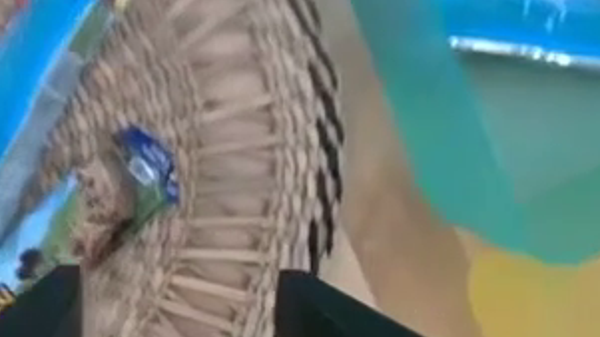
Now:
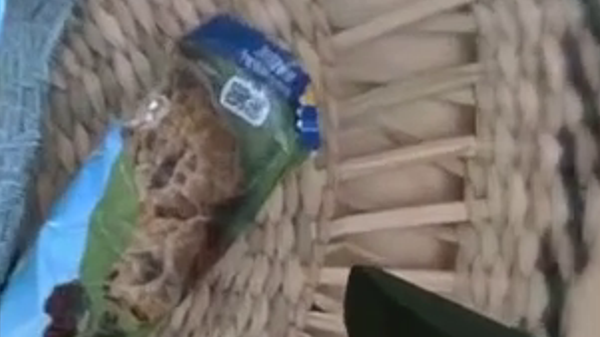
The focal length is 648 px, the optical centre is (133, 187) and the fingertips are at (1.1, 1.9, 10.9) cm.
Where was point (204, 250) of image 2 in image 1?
[107, 245]
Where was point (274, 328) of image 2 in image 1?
[141, 305]
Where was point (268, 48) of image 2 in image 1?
[158, 148]
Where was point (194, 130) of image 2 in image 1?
[112, 181]
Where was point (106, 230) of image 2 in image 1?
[59, 225]
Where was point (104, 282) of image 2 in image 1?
[52, 251]
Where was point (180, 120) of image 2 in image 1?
[106, 175]
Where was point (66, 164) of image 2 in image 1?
[43, 187]
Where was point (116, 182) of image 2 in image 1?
[69, 202]
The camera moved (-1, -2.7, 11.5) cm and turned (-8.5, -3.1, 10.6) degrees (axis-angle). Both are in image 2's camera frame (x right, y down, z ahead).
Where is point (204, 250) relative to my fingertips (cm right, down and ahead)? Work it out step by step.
Same point in image 1: (107, 245)
Lens distortion: small
Corrected for the turn = (107, 245) rotated by (8.5, 3.1, -10.6) degrees = (144, 150)
Disparity in y = 150 - 250 = -100 px
Pixels from centre = 150 - 187 = -37 px
Depth = (focal length × move down - pixels from centre × move ahead) / disparity = (648 × (-2.7) - (-37) × 11.5) / (-100) = (-1749.6 - (-425.5)) / (-100) = -1324.1 / (-100) = 13.2 cm
Right of the camera = (x - centre x) × depth / focal length = (204 - 133) × 13.2 / 648 = 1.4 cm
Down from the camera = (y - centre y) × depth / focal length = (250 - 187) × 13.2 / 648 = 1.3 cm
Offset = (right, down, depth) - fingertips = (1.4, 1.3, 13.2) - (1.1, 1.9, 10.9) = (0.3, -0.6, 2.3) cm
Between the fingers? no
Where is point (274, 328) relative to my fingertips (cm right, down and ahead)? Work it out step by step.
Same point in image 1: (141, 305)
Lens distortion: small
Corrected for the turn = (141, 305) rotated by (8.5, 3.1, -10.6) degrees = (188, 202)
Disparity in y = 202 - 328 = -126 px
Pixels from centre = 202 - 187 = 15 px
Depth = (focal length × move down - pixels from centre × move ahead) / disparity = (648 × (-2.7) - 15 × 11.5) / (-126) = (-1749.6 - 172.5) / (-126) = -1922.1 / (-126) = 15.3 cm
Right of the camera = (x - centre x) × depth / focal length = (274 - 133) × 15.3 / 648 = 3.3 cm
Down from the camera = (y - centre y) × depth / focal length = (328 - 187) × 15.3 / 648 = 3.3 cm
Offset = (right, down, depth) - fingertips = (3.3, 3.3, 15.3) - (1.1, 1.9, 10.9) = (2.2, 1.4, 4.4) cm
Between the fingers? no
